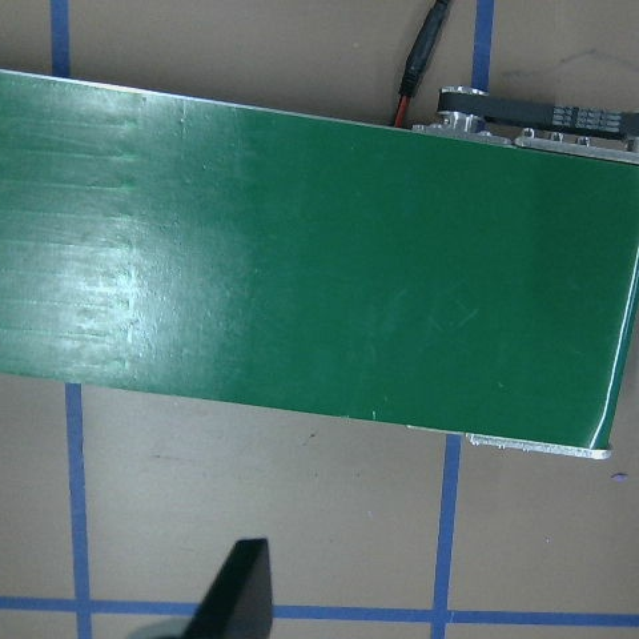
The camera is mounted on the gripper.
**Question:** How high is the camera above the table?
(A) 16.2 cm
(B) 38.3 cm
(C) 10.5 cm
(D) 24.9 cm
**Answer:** (B) 38.3 cm

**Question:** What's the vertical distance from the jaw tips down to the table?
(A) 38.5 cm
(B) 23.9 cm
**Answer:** (B) 23.9 cm

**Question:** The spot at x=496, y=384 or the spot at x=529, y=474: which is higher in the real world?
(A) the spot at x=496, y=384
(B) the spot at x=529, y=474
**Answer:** (A) the spot at x=496, y=384

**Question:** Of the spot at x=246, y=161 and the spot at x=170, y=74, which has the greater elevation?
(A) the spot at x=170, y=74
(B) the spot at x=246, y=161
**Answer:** (B) the spot at x=246, y=161

